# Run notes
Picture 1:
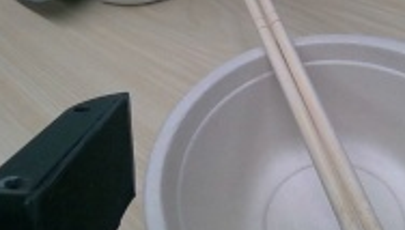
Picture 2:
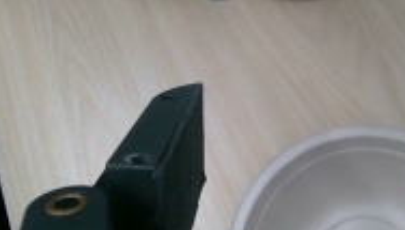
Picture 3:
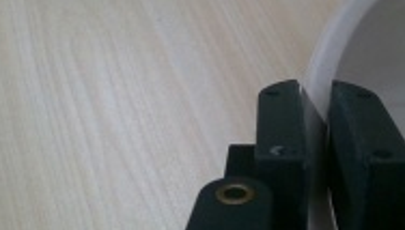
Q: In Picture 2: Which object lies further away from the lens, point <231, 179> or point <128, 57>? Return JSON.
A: {"answer": "point <128, 57>"}
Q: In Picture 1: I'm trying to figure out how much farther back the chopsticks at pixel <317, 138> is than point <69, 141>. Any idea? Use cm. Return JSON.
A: {"answer_cm": 8.1}
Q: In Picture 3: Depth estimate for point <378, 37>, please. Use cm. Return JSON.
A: {"answer_cm": 13.9}
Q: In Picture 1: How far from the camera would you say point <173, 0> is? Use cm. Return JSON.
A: {"answer_cm": 30.1}
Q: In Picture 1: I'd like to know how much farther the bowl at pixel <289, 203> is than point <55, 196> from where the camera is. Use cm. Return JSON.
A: {"answer_cm": 12.7}
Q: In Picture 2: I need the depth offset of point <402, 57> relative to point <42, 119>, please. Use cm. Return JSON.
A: {"answer_cm": -5.3}
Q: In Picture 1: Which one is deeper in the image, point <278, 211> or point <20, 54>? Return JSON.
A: {"answer": "point <20, 54>"}
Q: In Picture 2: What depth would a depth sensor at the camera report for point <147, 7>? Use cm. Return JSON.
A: {"answer_cm": 35.4}
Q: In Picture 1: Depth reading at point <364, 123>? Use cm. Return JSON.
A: {"answer_cm": 20.0}
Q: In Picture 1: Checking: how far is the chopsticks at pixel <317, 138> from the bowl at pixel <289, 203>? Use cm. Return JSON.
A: {"answer_cm": 4.6}
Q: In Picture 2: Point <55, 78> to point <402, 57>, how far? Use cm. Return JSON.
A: {"answer_cm": 24.0}
